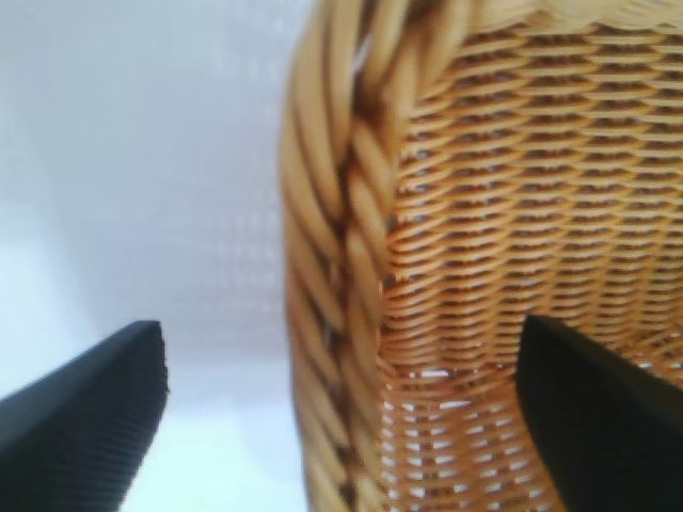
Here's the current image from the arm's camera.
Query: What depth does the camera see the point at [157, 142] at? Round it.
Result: 0.14m.
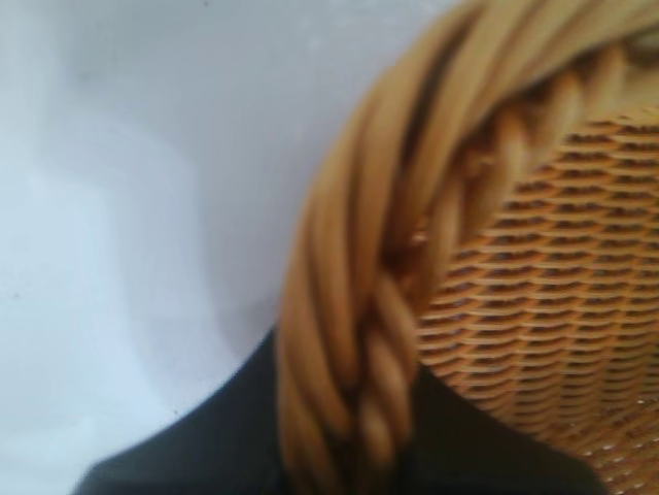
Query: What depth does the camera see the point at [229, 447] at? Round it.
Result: 0.06m.
